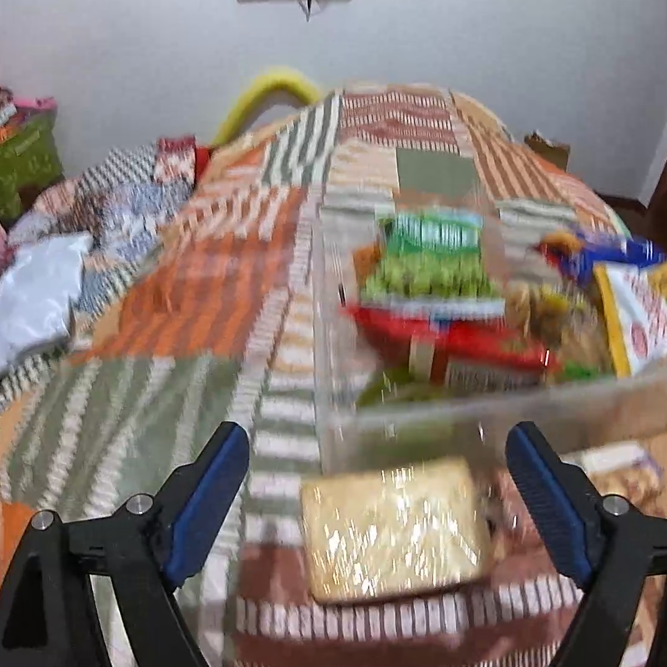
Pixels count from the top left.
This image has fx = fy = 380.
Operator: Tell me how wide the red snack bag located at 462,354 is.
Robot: about 0.027 m
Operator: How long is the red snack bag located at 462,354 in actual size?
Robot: about 0.079 m
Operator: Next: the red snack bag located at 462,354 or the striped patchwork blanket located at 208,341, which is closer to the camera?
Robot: the red snack bag
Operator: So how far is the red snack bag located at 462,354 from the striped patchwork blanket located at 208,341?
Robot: about 0.175 m
